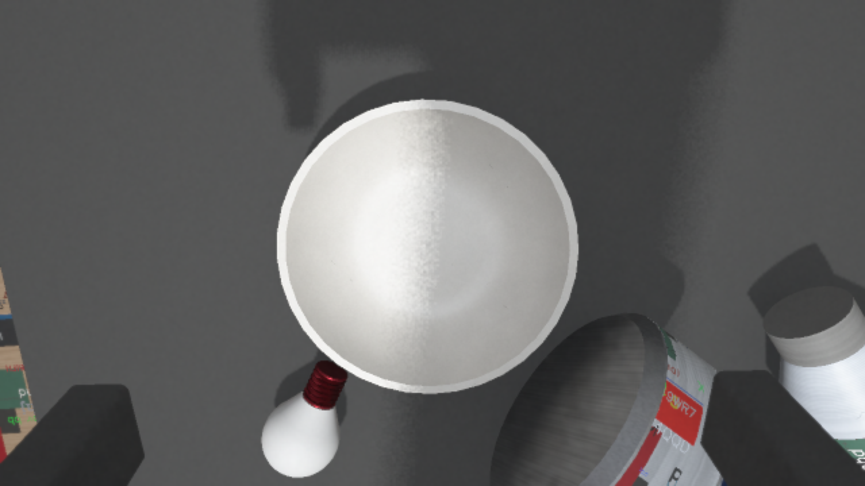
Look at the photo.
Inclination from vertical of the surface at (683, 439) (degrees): 57°
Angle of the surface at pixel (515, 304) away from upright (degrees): 47°
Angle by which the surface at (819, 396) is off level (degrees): 56°
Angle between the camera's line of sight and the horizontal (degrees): 78°
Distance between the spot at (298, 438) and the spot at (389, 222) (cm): 8.9 centimeters
